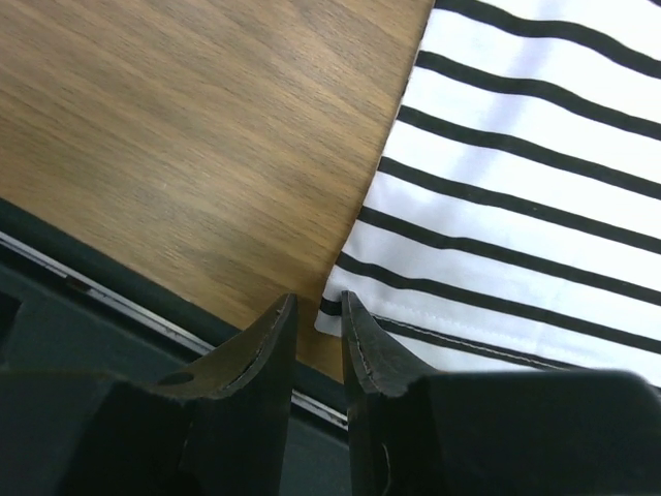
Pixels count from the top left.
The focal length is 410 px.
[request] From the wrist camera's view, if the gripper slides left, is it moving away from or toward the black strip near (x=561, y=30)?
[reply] away from
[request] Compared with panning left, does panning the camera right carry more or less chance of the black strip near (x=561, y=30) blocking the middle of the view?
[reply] more
